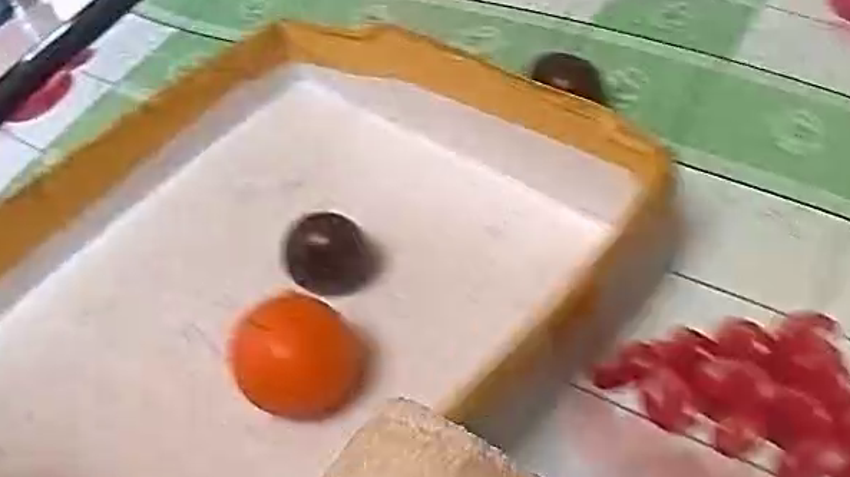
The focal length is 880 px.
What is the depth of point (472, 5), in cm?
37.1
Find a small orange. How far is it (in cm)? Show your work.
Position in the image: (293, 354)
Endpoints: (248, 311), (341, 404)
Apparent size = √((341 − 248)² + (404 − 311)²) = 132 px
Actual size ≈ 3.6 cm
Distance from the camera = focal length × actual size / apparent size = 880 × 3.6 / 132 = 24.0 cm
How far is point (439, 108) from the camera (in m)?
0.30
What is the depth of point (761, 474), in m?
0.21
